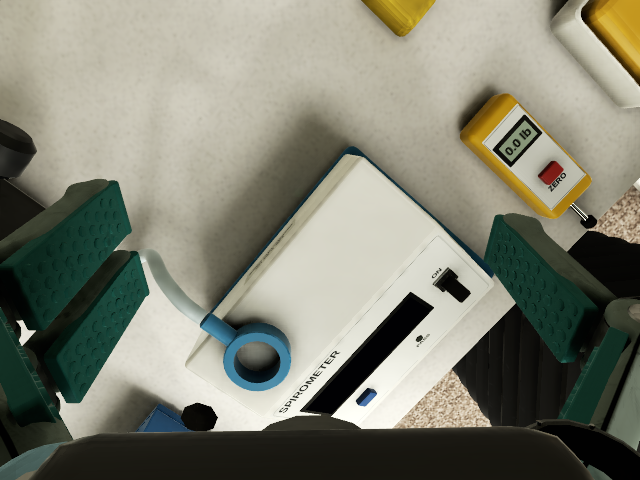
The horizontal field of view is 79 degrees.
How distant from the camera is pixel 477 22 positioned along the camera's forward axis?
0.364 m

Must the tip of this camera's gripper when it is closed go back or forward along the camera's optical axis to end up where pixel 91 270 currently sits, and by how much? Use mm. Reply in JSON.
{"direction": "back", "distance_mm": 26}

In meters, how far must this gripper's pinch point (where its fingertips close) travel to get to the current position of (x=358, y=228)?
0.163

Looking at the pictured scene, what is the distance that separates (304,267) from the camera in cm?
29.7

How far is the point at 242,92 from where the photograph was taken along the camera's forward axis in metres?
0.368

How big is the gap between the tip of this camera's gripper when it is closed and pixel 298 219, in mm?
195

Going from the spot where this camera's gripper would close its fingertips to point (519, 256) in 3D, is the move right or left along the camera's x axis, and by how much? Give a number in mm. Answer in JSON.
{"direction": "right", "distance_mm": 61}

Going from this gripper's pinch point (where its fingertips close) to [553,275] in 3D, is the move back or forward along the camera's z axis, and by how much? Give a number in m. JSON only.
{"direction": "back", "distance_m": 0.033}

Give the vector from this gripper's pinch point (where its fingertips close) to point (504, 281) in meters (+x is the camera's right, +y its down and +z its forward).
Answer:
(0.061, 0.014, -0.009)

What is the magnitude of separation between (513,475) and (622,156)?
499 millimetres

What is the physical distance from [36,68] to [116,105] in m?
0.075

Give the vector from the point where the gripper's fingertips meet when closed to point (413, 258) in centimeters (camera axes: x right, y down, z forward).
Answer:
(7.6, 1.5, 17.1)

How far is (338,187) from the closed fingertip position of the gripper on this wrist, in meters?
0.157

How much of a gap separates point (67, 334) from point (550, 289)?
124 mm

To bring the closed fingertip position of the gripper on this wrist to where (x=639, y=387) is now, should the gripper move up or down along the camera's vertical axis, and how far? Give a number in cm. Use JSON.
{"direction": "down", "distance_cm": 2.9}

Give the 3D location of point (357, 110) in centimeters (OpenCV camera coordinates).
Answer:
(3.7, -12.6, 37.7)

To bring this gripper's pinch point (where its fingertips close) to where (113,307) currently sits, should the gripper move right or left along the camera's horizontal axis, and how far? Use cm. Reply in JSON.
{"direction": "left", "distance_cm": 6.0}

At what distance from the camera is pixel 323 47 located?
36.2cm

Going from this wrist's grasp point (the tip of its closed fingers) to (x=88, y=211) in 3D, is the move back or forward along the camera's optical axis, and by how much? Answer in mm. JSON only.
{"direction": "back", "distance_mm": 28}

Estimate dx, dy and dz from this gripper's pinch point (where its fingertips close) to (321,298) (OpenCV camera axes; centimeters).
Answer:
(0.3, 4.7, 17.1)
